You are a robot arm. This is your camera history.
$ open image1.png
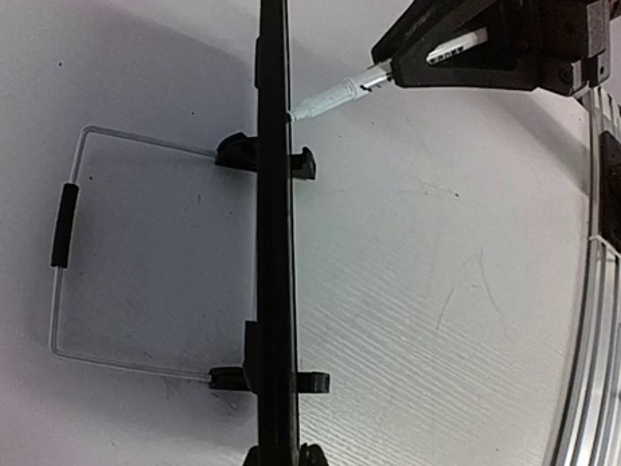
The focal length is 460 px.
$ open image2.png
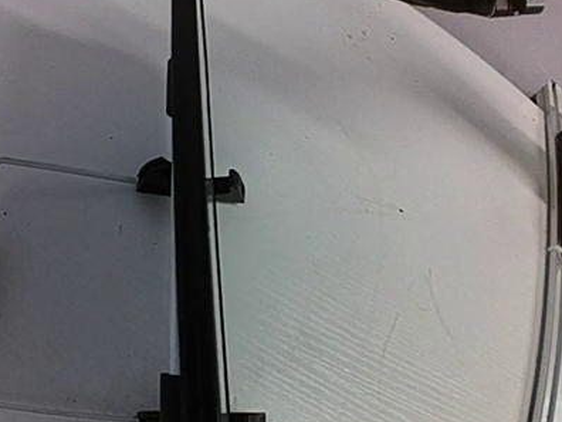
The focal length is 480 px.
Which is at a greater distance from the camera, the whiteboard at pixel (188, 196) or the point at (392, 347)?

point at (392, 347)

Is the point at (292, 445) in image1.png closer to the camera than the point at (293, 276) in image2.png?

Yes

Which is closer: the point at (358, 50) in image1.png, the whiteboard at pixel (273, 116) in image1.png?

whiteboard at pixel (273, 116) in image1.png

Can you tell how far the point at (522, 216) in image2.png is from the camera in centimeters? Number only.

48.4

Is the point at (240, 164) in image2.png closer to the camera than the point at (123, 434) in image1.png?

No

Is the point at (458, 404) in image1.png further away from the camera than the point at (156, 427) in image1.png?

Yes

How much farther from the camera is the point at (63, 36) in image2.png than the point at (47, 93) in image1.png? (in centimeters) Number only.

6.1

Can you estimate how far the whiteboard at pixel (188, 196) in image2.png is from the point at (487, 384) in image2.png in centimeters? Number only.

37.0

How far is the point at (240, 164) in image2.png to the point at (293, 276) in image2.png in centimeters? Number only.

9.3

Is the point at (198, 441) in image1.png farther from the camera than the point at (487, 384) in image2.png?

No

